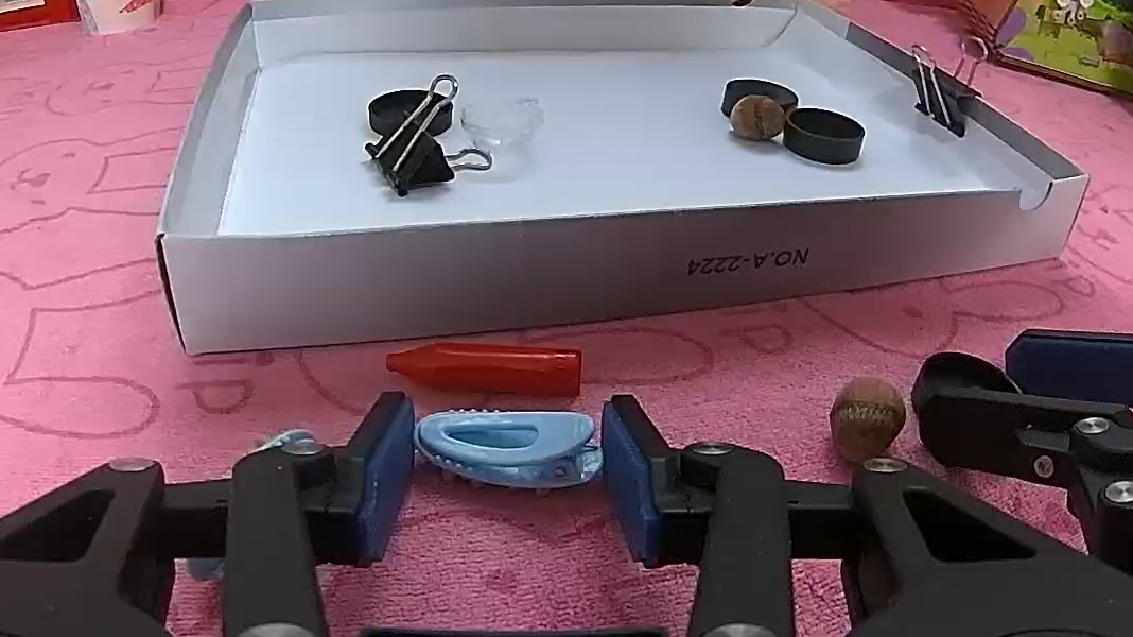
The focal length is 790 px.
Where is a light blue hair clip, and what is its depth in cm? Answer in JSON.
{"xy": [537, 452], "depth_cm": 14.9}
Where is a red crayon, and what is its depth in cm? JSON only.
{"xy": [525, 371], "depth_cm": 18.4}
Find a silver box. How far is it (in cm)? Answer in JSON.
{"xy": [625, 179], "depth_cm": 28.4}
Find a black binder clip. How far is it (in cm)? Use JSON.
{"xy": [943, 98], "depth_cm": 30.5}
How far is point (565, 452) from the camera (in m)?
0.15
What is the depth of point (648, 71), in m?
0.38
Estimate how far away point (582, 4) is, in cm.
40.0
